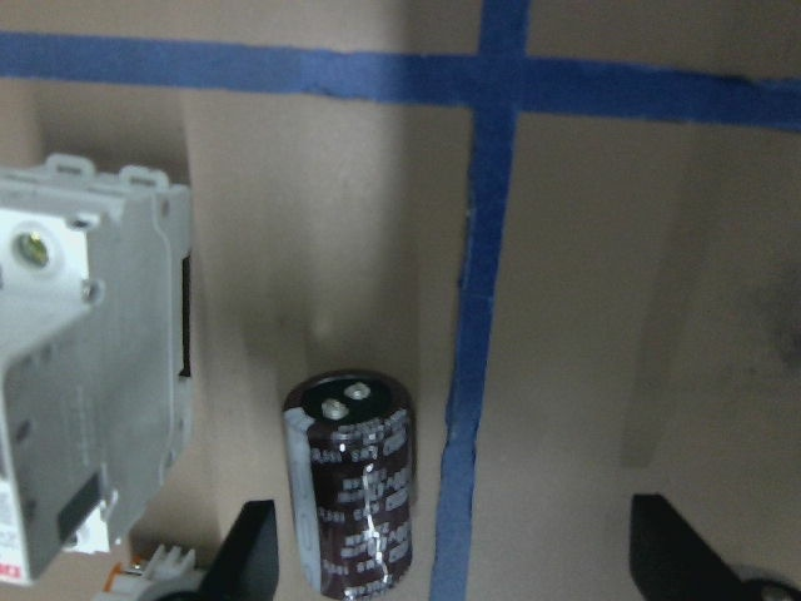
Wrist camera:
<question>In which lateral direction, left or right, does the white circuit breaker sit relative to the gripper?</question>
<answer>left</answer>
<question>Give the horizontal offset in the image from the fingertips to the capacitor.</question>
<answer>left: 2.5 centimeters</answer>
